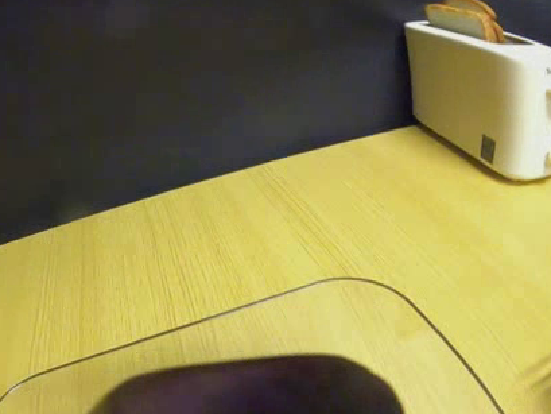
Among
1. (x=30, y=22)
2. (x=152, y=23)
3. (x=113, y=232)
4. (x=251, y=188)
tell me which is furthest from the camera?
(x=251, y=188)

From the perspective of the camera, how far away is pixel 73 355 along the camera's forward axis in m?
0.307

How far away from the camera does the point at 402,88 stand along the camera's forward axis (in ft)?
1.851

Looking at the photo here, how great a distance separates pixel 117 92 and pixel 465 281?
14.33 inches

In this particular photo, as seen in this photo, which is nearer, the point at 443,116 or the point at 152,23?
the point at 152,23

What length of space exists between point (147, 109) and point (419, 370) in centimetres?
35.2

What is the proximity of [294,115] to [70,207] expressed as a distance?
0.937 feet

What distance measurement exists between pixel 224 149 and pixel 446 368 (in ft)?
1.129

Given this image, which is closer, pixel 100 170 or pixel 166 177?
pixel 100 170

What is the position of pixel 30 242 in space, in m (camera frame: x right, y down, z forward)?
(-0.291, 0.044, 0.457)

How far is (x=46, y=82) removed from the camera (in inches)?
13.01

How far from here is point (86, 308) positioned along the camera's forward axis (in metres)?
0.356

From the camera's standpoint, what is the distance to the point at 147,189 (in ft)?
1.589

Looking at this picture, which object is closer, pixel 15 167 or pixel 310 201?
pixel 15 167

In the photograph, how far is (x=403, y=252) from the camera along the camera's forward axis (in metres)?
0.390

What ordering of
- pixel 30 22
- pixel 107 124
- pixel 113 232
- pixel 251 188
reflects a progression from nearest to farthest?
pixel 30 22 → pixel 107 124 → pixel 113 232 → pixel 251 188

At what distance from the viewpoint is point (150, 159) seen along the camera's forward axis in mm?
456

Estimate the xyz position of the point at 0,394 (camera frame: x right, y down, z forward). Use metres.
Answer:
(-0.211, 0.173, 0.266)

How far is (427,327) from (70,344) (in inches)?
11.62

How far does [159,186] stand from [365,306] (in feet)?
0.923

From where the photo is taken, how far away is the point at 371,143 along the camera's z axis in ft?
1.893

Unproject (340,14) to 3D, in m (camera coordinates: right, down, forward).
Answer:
(0.093, -0.236, 0.440)

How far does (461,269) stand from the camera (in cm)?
36.5
